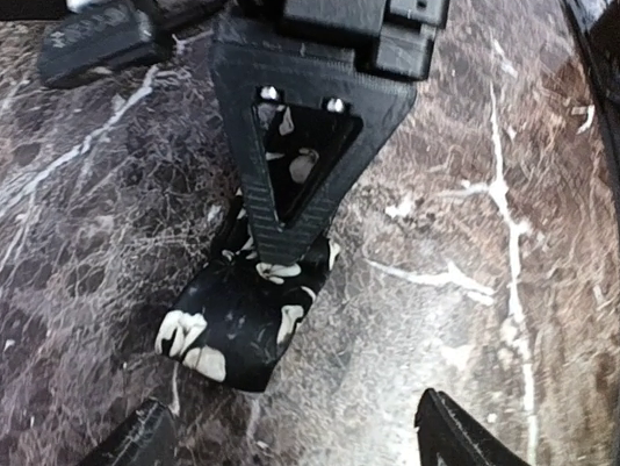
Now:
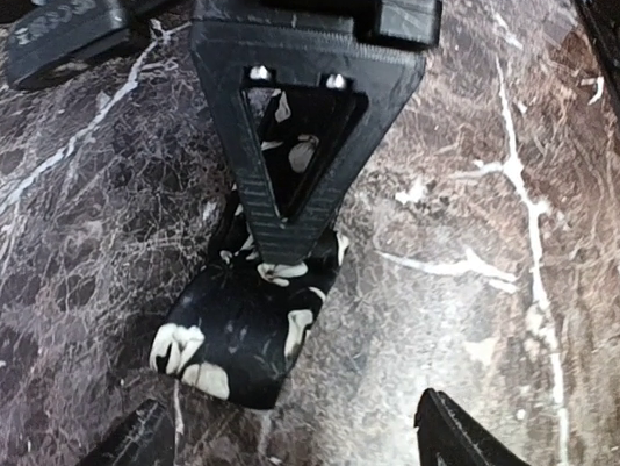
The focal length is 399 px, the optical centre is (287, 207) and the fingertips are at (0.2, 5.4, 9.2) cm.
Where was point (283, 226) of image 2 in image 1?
[281, 229]
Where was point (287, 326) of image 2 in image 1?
[281, 317]
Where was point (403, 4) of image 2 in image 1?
[399, 40]
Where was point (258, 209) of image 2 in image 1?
[259, 213]
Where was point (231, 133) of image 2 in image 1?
[241, 143]
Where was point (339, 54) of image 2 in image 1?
[340, 81]
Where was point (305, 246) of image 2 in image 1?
[300, 250]
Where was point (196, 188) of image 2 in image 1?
[203, 192]
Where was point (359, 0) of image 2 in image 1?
[359, 37]
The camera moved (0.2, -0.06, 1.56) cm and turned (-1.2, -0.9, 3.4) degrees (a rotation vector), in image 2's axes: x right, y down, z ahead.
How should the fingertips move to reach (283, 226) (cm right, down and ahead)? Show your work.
In image 1: (281, 229)
Lens distortion: small
Corrected for the turn = (281, 229) rotated by (1.2, 0.9, -3.4) degrees = (288, 221)
Disparity in x = 288 − 283 = 5 px, too small to triangulate
Estimated depth ≈ 13.2 cm
Right of the camera = (x − centre x) × depth / focal length = (283 − 287) × 13.2 / 399 = -0.1 cm
Down from the camera = (y − centre y) × depth / focal length = (226 − 207) × 13.2 / 399 = 0.6 cm
Offset = (right, down, depth) − fingertips = (-0.1, 0.6, 13.2) − (0.2, 5.4, 9.2) = (-0.3, -4.8, 4.0) cm
Between the fingers? no
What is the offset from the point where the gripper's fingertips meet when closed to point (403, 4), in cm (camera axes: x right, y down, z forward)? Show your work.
In image 1: (399, 40)
Lens distortion: too large to triangulate
Estimated depth ≈ 8.6 cm
Right of the camera ≈ 2.8 cm
Down from the camera ≈ -5.0 cm
Offset = (right, down, depth) − fingertips = (2.8, -5.0, 8.6) − (0.2, 5.4, 9.2) = (2.6, -10.4, -0.6) cm
Between the fingers? no
